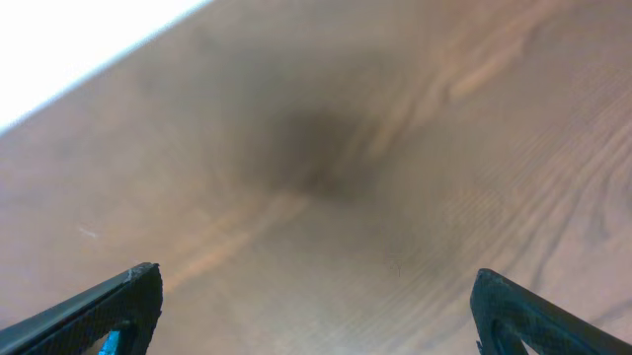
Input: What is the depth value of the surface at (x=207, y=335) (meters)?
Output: 0.291 m
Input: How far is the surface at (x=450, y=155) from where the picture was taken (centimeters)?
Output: 31.4 cm
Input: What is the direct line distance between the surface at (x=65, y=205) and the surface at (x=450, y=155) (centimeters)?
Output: 43.0 cm
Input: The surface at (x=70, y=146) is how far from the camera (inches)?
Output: 15.7 in
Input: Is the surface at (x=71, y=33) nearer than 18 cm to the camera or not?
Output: no
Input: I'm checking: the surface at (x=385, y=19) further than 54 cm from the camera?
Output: no
